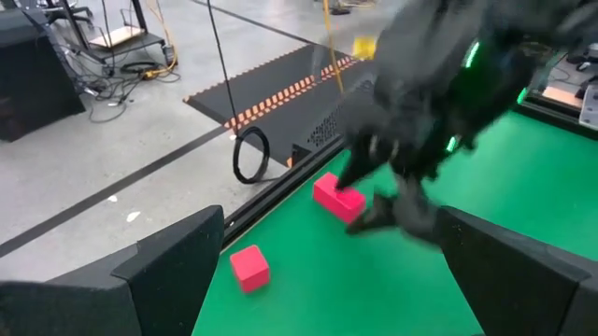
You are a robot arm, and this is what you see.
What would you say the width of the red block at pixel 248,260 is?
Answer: 32 mm
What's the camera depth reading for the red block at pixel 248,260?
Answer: 303 mm
